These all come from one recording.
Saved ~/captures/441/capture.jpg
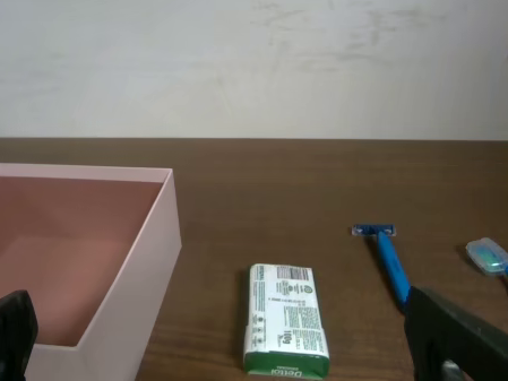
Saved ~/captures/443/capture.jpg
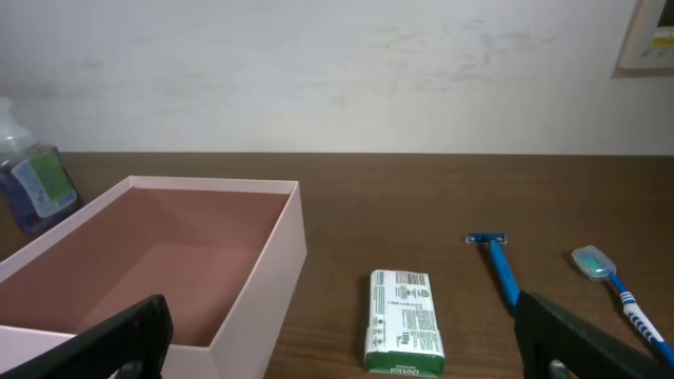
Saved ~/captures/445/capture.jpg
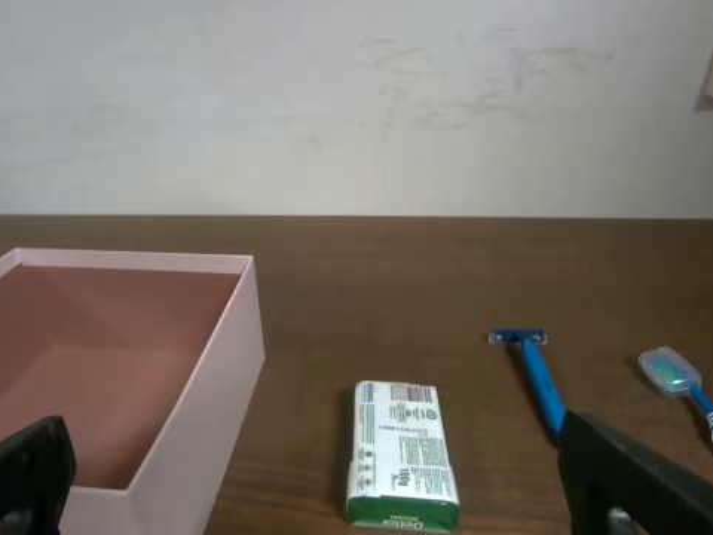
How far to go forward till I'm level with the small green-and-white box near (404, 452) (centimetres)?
12.7 centimetres.
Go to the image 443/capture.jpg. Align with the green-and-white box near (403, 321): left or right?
Right.
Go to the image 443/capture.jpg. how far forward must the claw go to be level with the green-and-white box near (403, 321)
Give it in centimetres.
12.6 centimetres.
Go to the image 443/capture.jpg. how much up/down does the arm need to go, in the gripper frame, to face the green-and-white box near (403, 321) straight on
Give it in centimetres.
13.2 centimetres down.
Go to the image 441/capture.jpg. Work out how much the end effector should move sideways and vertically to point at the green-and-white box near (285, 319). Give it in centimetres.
5.3 centimetres right / 13.2 centimetres down.
